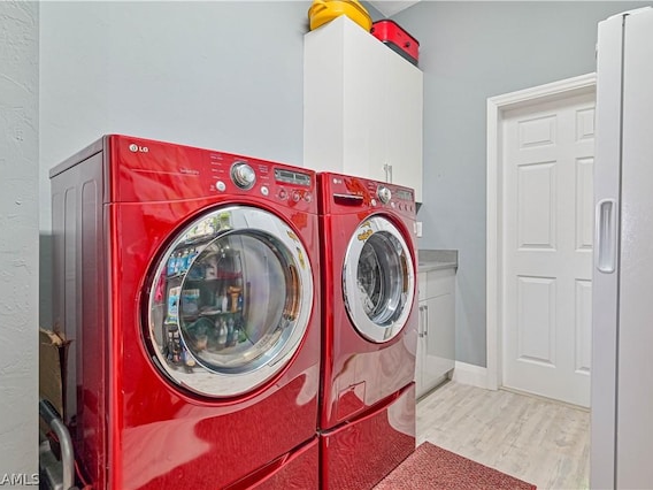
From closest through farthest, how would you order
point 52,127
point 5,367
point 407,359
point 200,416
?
point 5,367 → point 200,416 → point 52,127 → point 407,359

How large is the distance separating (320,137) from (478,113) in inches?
46.3

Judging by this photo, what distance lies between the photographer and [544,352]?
2.52m

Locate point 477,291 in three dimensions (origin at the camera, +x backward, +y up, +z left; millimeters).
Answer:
(-2694, -324, -1054)

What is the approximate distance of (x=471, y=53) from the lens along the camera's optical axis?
2.71 metres

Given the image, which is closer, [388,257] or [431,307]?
[388,257]

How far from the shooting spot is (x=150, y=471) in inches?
35.2

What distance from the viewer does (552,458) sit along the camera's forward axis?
70.5 inches

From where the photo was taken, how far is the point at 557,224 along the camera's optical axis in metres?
2.47

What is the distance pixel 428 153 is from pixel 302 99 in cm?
108

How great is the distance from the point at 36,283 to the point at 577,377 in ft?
9.12

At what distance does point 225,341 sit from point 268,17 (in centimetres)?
191

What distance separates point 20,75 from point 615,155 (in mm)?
1444

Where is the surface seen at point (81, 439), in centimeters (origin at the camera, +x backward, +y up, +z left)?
(-100, -50, 63)

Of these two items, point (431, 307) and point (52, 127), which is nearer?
point (52, 127)

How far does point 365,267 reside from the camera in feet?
5.11

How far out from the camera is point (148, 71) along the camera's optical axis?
5.50 feet

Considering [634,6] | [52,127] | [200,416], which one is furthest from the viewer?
[634,6]

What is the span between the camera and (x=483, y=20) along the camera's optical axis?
8.68 feet

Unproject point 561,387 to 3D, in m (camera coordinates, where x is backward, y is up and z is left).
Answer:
(-2.44, -0.90, -1.49)

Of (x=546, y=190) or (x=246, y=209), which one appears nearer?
(x=246, y=209)

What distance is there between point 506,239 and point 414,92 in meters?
1.25

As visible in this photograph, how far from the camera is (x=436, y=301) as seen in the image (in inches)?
101
